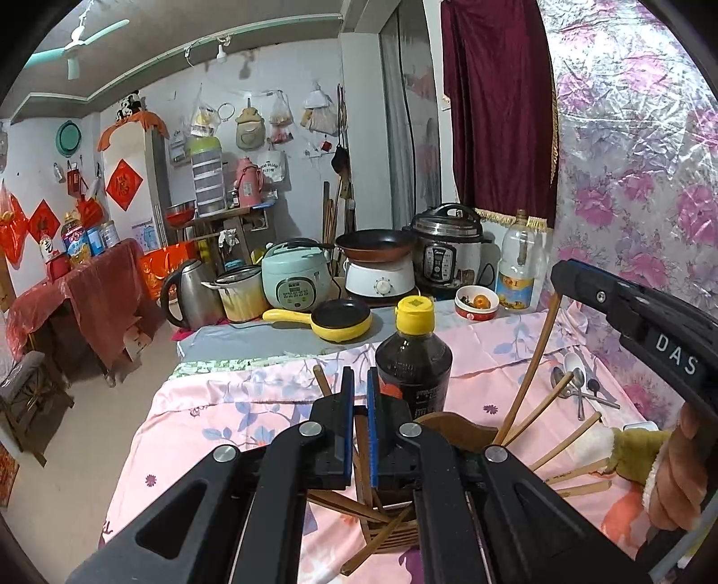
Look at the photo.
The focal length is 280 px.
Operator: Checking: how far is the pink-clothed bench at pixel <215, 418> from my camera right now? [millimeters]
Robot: 438
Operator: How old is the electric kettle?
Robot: Can't tell from the photo.
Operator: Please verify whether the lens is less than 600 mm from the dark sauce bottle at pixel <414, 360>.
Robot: yes
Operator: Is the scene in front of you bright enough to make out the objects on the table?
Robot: Yes, the room is well lit and the objects on the table are easy to make out.
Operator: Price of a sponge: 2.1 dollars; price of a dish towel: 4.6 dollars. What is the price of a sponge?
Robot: A sponge costs 2.1 dollars.
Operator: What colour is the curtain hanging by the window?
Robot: The curtain is dark maroon.
